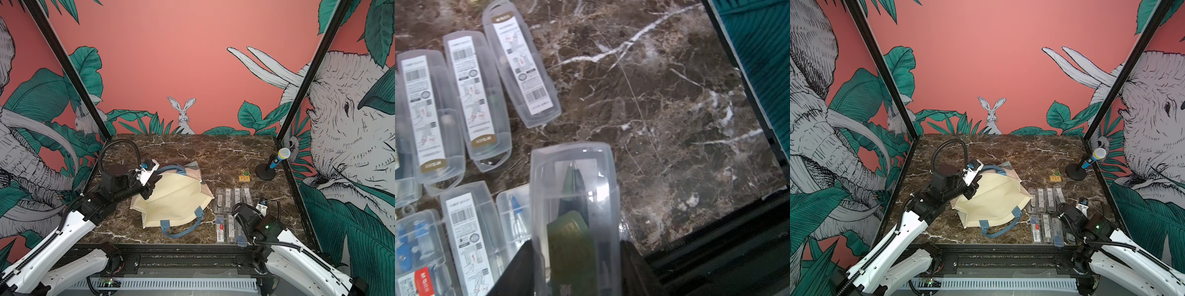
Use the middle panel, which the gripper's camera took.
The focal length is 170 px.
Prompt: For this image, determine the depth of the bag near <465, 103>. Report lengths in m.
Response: 0.158 m.

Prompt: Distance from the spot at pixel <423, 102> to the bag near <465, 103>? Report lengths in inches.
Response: 1.6 in.

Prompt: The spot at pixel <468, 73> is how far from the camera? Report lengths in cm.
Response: 16.2 cm.

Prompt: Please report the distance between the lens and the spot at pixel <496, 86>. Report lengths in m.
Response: 0.170 m.

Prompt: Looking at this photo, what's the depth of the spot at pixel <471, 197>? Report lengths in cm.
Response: 14.7 cm.

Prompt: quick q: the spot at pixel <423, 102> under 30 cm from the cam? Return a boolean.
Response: True

